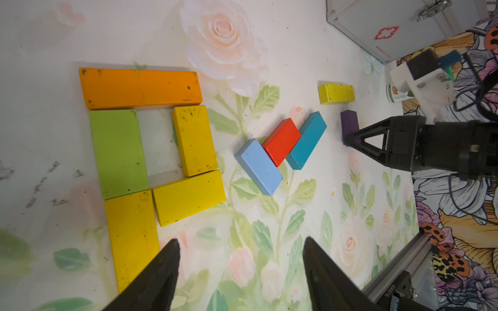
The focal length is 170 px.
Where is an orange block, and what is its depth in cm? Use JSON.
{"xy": [140, 87], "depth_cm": 14.1}
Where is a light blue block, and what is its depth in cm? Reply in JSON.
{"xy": [258, 167], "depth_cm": 19.6}
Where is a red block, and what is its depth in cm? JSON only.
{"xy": [281, 141], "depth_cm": 21.8}
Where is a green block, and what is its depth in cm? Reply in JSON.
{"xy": [118, 153], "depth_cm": 12.9}
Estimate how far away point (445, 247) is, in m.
0.51
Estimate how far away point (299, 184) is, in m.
0.25
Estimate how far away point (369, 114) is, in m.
0.39
